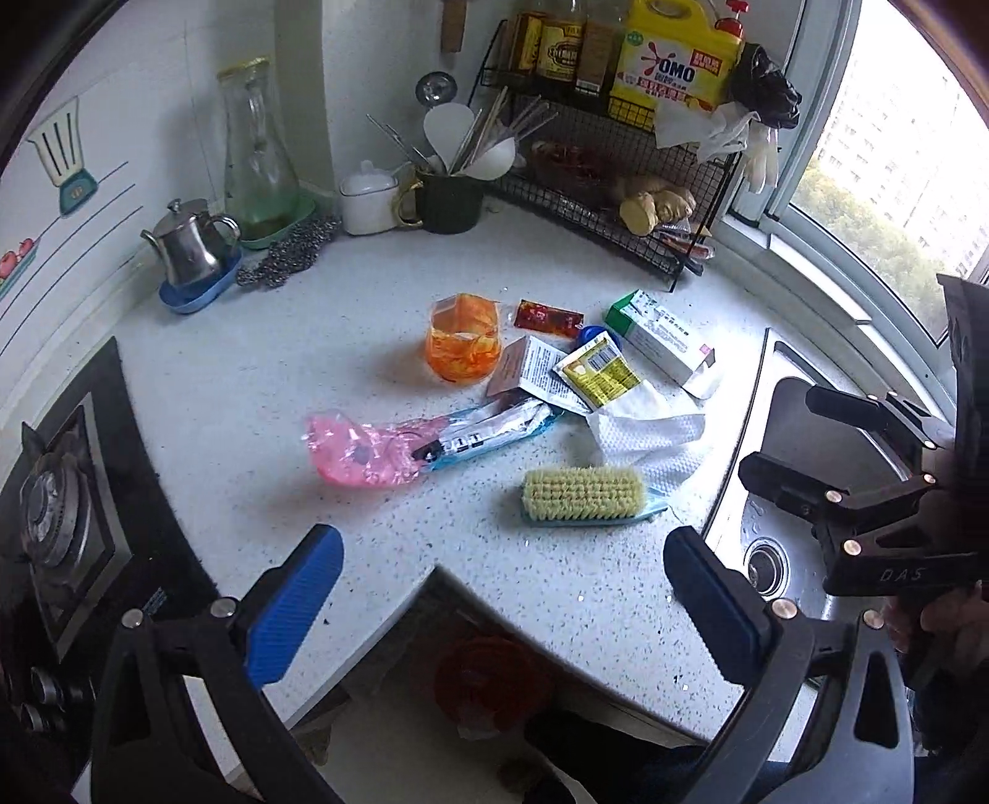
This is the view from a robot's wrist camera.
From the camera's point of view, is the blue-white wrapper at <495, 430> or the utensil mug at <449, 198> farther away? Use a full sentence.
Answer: Between the utensil mug at <449, 198> and the blue-white wrapper at <495, 430>, the one lying at greater depth is the utensil mug.
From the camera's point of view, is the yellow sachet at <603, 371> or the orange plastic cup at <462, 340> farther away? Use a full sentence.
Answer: Between the orange plastic cup at <462, 340> and the yellow sachet at <603, 371>, the one lying at greater depth is the yellow sachet.
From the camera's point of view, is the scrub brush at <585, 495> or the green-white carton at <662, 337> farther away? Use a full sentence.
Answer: Between the green-white carton at <662, 337> and the scrub brush at <585, 495>, the one lying at greater depth is the green-white carton.
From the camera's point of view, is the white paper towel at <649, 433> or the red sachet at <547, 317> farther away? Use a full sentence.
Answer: Between the red sachet at <547, 317> and the white paper towel at <649, 433>, the one lying at greater depth is the red sachet.
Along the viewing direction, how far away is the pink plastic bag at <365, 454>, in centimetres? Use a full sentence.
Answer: From where the picture was taken, the pink plastic bag at <365, 454> is about 21.4 cm away.
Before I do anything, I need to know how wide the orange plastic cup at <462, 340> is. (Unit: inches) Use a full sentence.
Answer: To grasp the orange plastic cup at <462, 340>, the gripper must open about 2.5 in.
